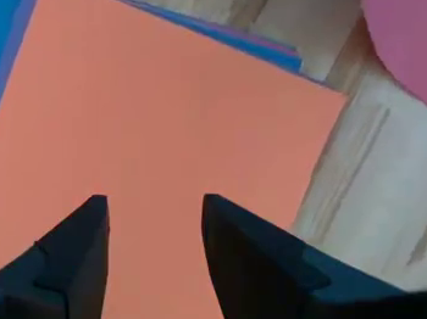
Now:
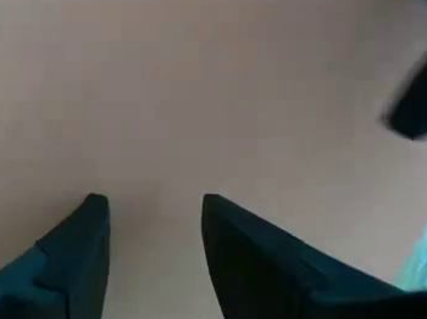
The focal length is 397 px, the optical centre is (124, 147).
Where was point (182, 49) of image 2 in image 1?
[210, 87]
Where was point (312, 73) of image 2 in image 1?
[277, 94]
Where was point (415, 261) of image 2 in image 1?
[337, 187]
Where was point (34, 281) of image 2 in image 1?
on the gripper
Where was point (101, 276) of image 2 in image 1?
on the gripper
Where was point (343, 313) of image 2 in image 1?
on the gripper
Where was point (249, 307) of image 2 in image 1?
on the gripper
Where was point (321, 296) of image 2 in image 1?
on the gripper
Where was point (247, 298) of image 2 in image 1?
on the gripper
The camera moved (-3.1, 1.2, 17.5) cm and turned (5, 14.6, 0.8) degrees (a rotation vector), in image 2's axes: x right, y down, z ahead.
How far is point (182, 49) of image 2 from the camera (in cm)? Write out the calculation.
Match in image 1: (210, 87)
Lens distortion: small
Without the rotation = (210, 87) rotated by (-5, -14.6, -0.8) degrees = (107, 123)
Disparity in x = 107 - 182 = -75 px
Pixels from centre = 107 - 124 = -17 px
Depth = (focal length · move right - pixels from centre · move ahead) / disparity = (397 · (-3.1) - (-17) · 17.5) / (-75) = (-1230.7 - (-297.5)) / (-75) = -933.2 / (-75) = 12.4 cm
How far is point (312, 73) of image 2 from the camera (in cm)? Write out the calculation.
Match in image 1: (277, 94)
Lens distortion: small
Without the rotation = (277, 94) rotated by (-5, -14.6, -0.8) degrees = (168, 130)
Disparity in x = 168 - 312 = -144 px
Pixels from centre = 168 - 124 = 44 px
Depth = (focal length · move right - pixels from centre · move ahead) / disparity = (397 · (-3.1) - 44 · 17.5) / (-144) = (-1230.7 - 770) / (-144) = -2000.7 / (-144) = 13.9 cm
